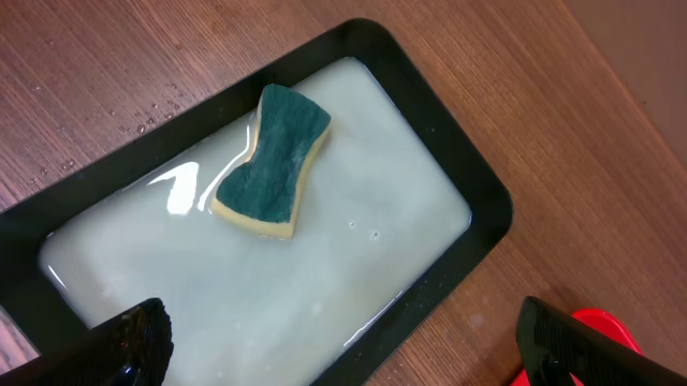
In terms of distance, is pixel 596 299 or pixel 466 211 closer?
pixel 466 211

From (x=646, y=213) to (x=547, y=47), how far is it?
7.76 inches

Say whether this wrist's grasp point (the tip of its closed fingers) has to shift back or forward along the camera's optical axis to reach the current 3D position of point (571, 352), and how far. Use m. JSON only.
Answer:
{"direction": "back", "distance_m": 0.022}

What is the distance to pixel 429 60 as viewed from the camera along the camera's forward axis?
31.0 centimetres

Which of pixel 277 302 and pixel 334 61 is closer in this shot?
pixel 277 302

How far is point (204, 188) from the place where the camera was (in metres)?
0.23

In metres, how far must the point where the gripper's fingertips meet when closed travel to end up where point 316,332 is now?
0.15

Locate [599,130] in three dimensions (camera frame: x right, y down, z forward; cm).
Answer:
(26.3, -6.5, 35.5)

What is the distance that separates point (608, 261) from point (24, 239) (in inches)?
17.48

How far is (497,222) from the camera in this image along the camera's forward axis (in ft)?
0.83

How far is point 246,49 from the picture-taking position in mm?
259

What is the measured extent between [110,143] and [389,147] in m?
0.19

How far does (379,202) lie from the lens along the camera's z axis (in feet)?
0.87

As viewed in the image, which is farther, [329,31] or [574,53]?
[574,53]

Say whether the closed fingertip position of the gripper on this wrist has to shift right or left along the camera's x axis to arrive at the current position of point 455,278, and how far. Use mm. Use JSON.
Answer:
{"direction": "right", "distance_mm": 76}

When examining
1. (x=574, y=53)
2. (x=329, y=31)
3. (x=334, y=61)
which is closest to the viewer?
(x=329, y=31)

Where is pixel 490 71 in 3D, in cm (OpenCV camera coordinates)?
(13.9, -11.6, 32.9)

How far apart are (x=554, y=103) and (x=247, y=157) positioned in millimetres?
302

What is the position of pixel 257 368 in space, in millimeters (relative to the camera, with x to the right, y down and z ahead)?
(-54, 110, 218)

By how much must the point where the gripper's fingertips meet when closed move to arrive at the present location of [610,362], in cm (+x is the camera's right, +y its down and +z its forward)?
(5.0, -0.3, -3.2)

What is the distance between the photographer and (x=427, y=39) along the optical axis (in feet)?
1.03

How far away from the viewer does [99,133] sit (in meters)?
0.22

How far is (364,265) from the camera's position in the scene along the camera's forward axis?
251mm

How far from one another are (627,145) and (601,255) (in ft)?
0.42

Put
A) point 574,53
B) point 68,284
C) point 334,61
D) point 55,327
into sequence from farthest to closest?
point 574,53, point 334,61, point 68,284, point 55,327

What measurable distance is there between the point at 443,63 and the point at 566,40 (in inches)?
6.41

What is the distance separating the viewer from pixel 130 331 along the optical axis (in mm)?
78
